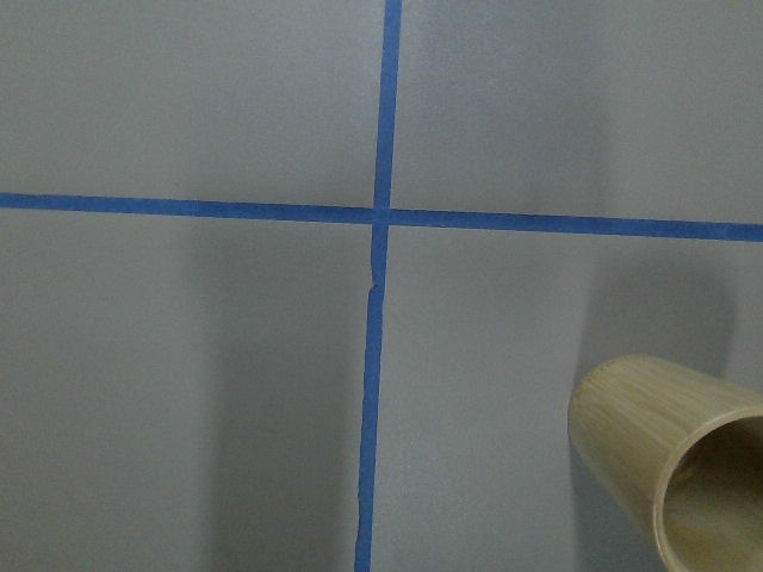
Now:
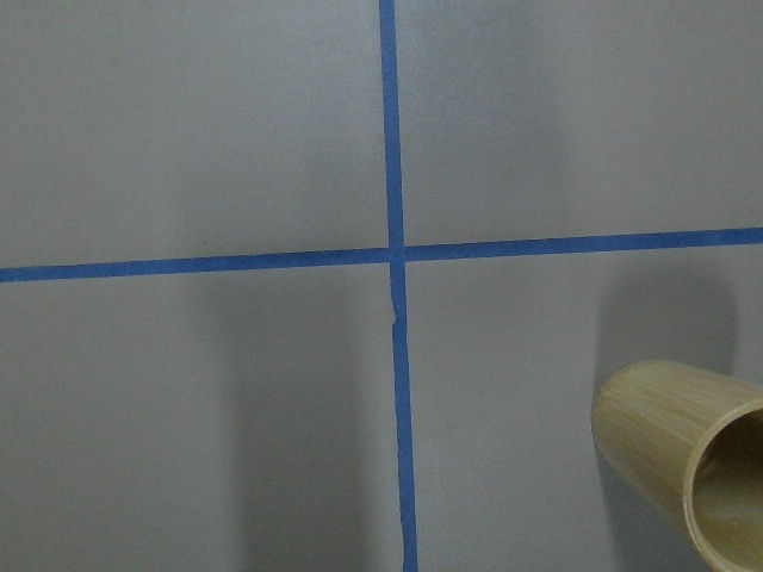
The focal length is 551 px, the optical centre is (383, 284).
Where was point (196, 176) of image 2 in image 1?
[174, 111]
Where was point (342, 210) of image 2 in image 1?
[327, 163]
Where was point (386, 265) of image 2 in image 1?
[369, 226]
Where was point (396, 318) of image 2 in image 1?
[373, 284]
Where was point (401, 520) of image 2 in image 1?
[358, 495]
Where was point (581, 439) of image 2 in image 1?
[555, 430]
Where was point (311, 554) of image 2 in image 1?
[261, 522]
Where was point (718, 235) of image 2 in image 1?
[726, 229]
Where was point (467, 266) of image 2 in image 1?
[455, 236]
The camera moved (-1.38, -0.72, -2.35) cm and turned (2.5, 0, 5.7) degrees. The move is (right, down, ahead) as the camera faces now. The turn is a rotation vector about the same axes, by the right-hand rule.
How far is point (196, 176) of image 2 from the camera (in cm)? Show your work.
In image 1: (174, 111)
Lens distortion: small
Without the rotation = (174, 111) rotated by (-2.5, 0, -5.7) degrees = (162, 158)
Parallax in x = 162 - 196 = -34 px
Pixels from centre = 162 - 383 = -221 px
Depth = (focal length * move right - pixels from centre * move ahead) / parallax = (551 * (-1.38) - (-221) * (-2.35)) / (-34) = (-760.38 - 519.35) / (-34) = -1279.73 / (-34) = 37.6 cm
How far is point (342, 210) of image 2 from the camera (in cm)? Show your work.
In image 1: (327, 163)
Lens distortion: small
Without the rotation = (327, 163) rotated by (-2.5, 0, -5.7) degrees = (317, 194)
Parallax in x = 317 - 342 = -25 px
Pixels from centre = 317 - 383 = -66 px
Depth = (focal length * move right - pixels from centre * move ahead) / parallax = (551 * (-1.38) - (-66) * (-2.35)) / (-25) = (-760.38 - 155.1) / (-25) = -915.48 / (-25) = 36.6 cm
